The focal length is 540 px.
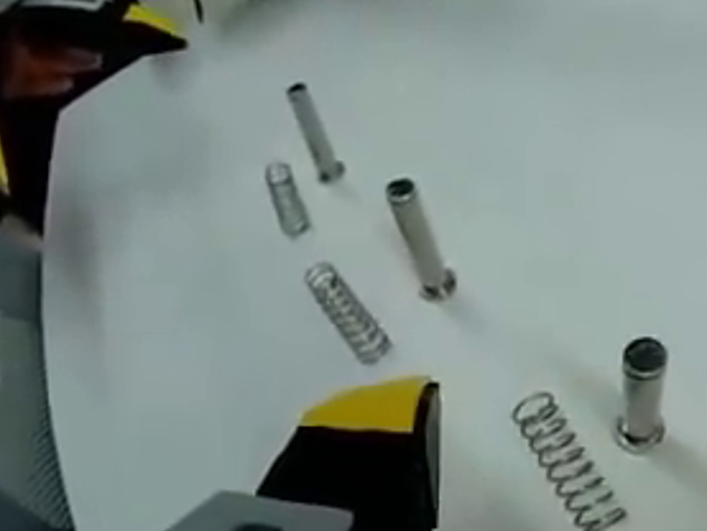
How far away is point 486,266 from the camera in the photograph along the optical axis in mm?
235

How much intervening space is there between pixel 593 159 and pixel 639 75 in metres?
0.09

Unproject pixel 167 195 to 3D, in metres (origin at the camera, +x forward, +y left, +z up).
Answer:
(0.368, 0.135, 0.041)

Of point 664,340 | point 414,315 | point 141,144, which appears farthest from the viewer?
point 141,144

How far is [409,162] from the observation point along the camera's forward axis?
0.993ft

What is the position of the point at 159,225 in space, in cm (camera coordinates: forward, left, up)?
(34.6, 13.1, 1.9)

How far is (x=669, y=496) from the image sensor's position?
14.5cm

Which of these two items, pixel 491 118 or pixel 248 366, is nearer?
pixel 248 366

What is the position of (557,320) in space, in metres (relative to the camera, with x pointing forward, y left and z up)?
(0.205, -0.079, -0.023)

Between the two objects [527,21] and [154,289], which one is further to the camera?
[527,21]

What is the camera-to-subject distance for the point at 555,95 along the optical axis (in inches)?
11.81

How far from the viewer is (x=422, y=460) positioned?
3.62 inches

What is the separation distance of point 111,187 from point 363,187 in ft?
0.76

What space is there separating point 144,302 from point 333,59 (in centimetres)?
24.8

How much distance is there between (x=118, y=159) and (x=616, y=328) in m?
0.41

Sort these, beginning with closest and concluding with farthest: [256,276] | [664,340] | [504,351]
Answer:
[664,340], [504,351], [256,276]

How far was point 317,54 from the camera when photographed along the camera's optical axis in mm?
441

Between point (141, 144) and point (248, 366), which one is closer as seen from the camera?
point (248, 366)

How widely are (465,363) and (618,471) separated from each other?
72 millimetres

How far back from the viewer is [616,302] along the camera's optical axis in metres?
0.20

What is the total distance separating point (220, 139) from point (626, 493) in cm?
34.8

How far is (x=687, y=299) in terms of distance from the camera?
185mm

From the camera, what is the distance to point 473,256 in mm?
242
